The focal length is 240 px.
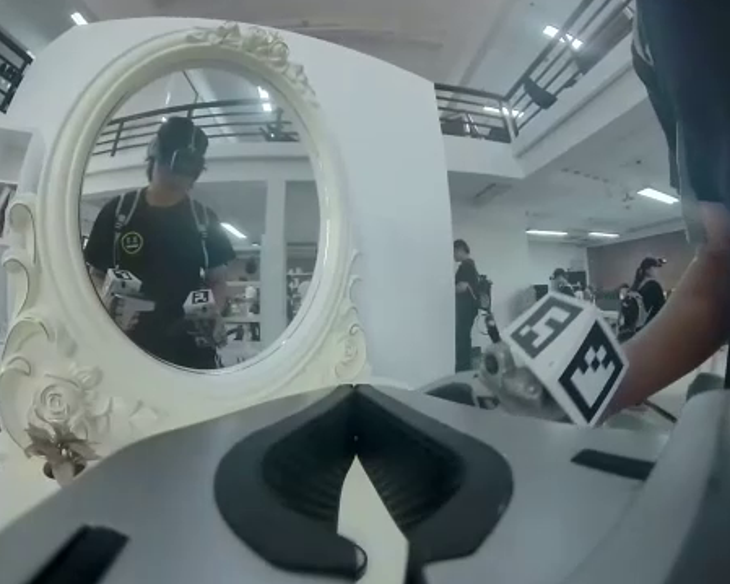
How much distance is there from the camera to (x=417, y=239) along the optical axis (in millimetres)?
900

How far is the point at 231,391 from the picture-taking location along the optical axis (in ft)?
1.072

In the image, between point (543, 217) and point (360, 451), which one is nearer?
point (360, 451)

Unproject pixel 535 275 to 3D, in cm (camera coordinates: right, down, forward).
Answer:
(294.7, -23.2, 381.2)

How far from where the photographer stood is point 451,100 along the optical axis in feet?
8.523

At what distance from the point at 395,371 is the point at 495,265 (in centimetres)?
346.9

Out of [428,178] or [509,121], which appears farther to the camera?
[509,121]

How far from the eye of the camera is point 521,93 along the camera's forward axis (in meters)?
2.339

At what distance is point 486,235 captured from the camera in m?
3.635

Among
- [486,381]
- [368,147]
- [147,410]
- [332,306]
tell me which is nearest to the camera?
[486,381]

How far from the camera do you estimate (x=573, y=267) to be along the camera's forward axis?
3.953 meters

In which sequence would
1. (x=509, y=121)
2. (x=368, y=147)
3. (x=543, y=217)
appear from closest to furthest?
(x=368, y=147) → (x=509, y=121) → (x=543, y=217)

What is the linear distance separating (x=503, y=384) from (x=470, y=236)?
384.2 cm

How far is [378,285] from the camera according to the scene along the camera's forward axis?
2.856 feet

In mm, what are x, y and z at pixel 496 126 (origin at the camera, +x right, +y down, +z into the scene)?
(1798, -2159, 2654)

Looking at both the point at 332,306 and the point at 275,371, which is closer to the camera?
the point at 275,371

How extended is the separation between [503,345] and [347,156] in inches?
34.14

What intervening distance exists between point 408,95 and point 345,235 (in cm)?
84.5

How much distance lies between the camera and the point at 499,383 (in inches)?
7.02

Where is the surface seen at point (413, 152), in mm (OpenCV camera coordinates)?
(204, -560, 892)

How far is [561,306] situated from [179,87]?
61.9cm

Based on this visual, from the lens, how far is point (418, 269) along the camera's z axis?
0.903 metres

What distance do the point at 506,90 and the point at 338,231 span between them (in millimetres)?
4134
